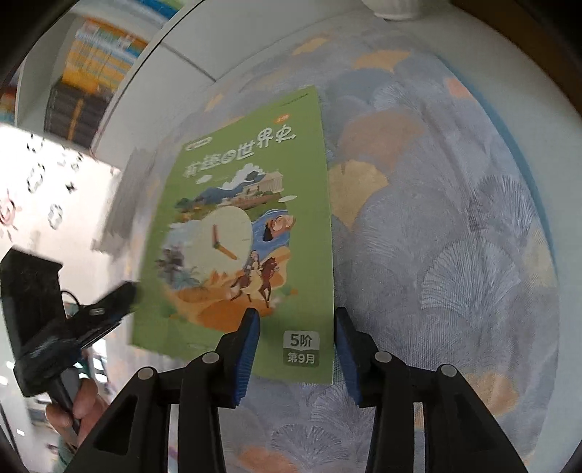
**Question:** checking depth order, the patterned tablecloth at [454, 218] or the thin green book at [247, 203] nearer the camera?
**Answer:** patterned tablecloth

**Question:** I'd like to know the distance between point [161, 115] and the patterned tablecloth at [454, 218]. Use cm. Just the number.
**Answer:** 64.1

**Question:** depth of point [330, 116]
Use cm. Just the number.
**Answer:** 14.5

